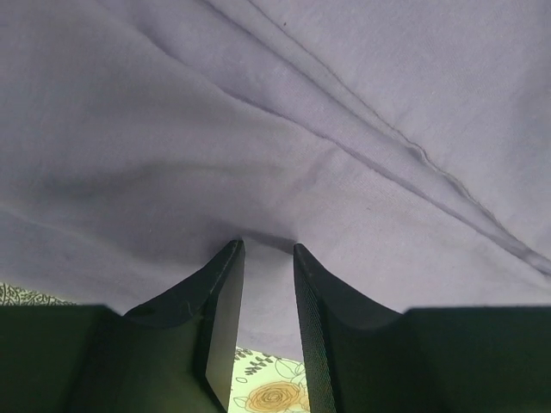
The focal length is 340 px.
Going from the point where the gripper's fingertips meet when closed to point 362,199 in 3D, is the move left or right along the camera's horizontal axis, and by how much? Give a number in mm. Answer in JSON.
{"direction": "right", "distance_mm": 41}

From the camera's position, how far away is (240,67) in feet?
0.363

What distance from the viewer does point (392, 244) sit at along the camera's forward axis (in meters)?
0.165

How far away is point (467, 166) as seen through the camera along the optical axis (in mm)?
149

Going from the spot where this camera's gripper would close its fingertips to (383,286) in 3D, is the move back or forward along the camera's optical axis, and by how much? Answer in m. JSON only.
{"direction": "forward", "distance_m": 0.030}

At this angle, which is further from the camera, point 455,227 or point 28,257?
point 455,227

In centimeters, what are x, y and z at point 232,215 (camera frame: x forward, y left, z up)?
(14.2, 1.5, -0.2)

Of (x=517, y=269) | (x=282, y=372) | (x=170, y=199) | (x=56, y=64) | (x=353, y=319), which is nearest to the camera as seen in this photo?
(x=353, y=319)

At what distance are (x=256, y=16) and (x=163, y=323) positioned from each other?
0.300ft

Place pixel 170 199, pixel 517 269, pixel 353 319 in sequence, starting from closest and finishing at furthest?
pixel 353 319 < pixel 170 199 < pixel 517 269

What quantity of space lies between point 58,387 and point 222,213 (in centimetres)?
11.3

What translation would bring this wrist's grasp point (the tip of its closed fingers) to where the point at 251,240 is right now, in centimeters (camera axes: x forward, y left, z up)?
(0.2, 0.6, 0.4)

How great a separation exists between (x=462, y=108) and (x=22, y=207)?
0.564 ft

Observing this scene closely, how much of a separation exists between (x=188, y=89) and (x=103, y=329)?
92 mm

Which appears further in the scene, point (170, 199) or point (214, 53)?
point (170, 199)

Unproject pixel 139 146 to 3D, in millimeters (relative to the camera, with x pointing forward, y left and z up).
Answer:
(118, 45, 22)

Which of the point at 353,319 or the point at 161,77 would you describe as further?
the point at 161,77

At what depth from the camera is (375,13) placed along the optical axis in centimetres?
10.9

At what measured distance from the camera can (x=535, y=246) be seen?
18.0 cm

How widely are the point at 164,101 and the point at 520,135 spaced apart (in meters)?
0.148

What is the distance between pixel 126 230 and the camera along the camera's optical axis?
0.440 ft

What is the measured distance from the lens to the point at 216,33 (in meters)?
0.104

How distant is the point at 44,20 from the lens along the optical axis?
95mm

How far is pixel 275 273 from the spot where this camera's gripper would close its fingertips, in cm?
2.1

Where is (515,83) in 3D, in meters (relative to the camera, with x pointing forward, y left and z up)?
(0.131, -0.097, 0.050)

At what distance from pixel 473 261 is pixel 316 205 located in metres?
0.102

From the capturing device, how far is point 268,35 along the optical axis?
0.107 m
